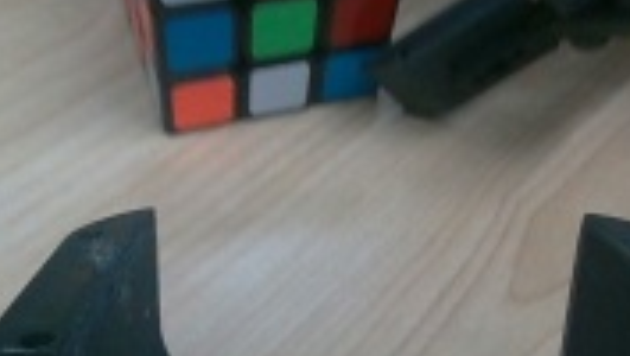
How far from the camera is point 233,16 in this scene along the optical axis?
16.4 centimetres

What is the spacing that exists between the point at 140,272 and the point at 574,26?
0.367 ft

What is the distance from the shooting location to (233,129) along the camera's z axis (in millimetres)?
190

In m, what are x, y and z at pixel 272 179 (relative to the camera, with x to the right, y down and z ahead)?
(-0.010, 0.001, 0.182)

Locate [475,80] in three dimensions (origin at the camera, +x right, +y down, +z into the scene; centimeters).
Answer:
(3.7, -2.2, 18.3)

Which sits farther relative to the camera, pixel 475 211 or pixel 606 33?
pixel 475 211

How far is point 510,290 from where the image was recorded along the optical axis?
6.71 inches

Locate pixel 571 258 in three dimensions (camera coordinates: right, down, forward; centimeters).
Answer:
(5.8, 1.8, 17.7)

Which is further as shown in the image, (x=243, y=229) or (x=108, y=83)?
(x=108, y=83)

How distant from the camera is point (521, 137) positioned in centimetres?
19.8

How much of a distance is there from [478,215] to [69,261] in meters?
0.116

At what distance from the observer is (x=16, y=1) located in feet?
0.687

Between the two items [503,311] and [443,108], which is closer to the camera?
[503,311]

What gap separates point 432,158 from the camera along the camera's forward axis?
0.191 m

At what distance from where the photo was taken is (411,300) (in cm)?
16.6

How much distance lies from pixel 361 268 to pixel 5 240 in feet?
0.254

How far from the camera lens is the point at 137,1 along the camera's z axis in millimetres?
176

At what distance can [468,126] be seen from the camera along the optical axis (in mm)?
198

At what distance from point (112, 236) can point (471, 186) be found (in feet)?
0.373

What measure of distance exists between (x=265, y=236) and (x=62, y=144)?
0.177ft
